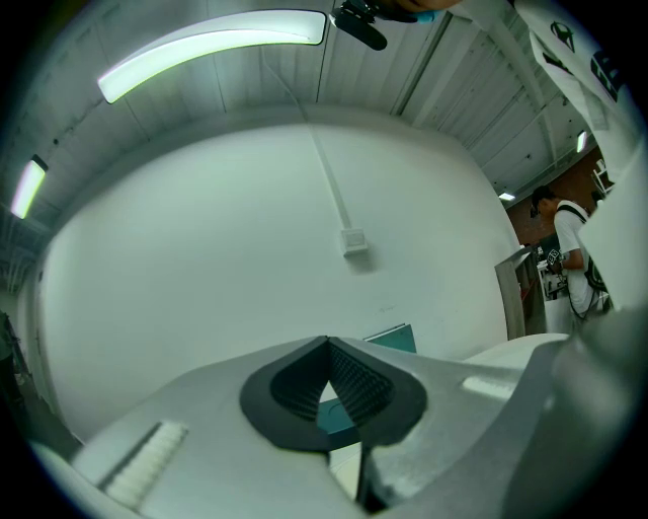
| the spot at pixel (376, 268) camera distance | 21.6 in. |
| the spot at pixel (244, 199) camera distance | 21.2 in. |
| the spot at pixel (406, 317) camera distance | 20.3 in. |
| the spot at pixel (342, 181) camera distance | 25.0 in. |
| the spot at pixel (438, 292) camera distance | 22.4 in. |
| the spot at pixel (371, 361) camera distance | 2.6 in. |
